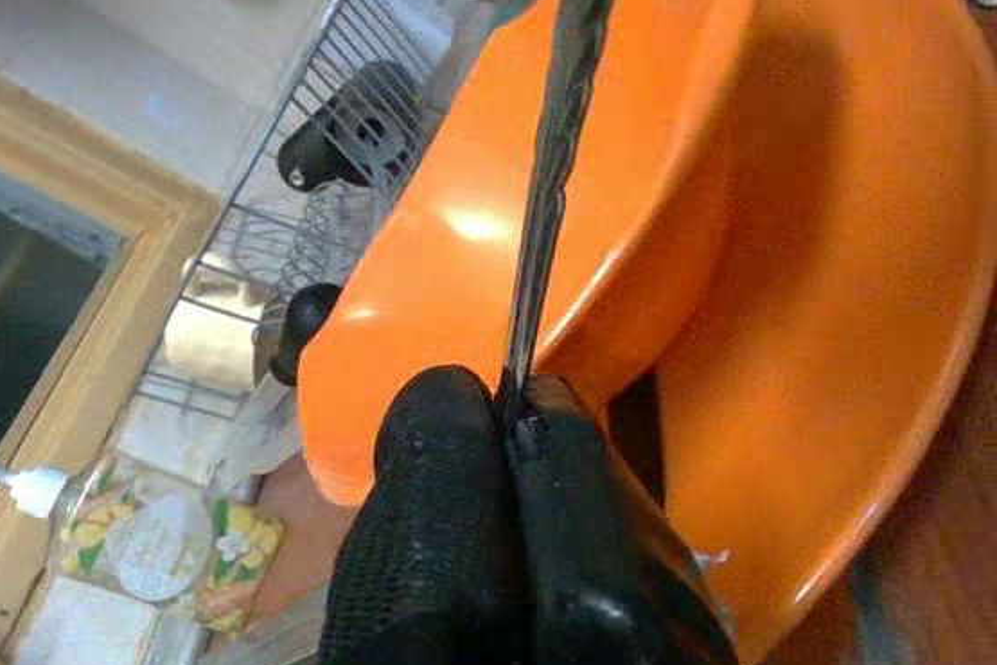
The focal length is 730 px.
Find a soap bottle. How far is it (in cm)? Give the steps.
Location: (137, 532)
Edges: (92, 582), (135, 460)
Apparent span = √((135 - 92)² + (582 - 460)²) = 129 px
Actual span ≈ 7.3 cm
Distance = focal length · actual span / apparent span = 730 · 7.3 / 129 = 41.3 cm
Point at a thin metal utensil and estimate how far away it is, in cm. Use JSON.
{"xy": [588, 44], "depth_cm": 6.8}
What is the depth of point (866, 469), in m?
0.123
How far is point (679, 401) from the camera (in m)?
0.180
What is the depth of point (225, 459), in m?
0.590
